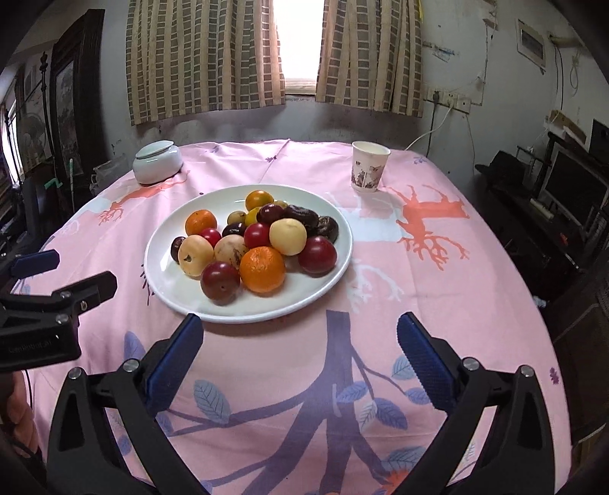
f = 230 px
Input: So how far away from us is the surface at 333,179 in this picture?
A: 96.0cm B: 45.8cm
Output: B
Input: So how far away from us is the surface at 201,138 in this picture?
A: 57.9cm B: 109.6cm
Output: B
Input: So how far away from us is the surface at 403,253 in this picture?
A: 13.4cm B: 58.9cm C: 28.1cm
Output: C
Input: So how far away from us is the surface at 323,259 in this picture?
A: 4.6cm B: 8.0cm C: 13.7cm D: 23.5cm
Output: D
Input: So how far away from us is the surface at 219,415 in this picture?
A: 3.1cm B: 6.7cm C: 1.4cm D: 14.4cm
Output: D
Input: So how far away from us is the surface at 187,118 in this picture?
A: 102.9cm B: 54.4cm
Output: A
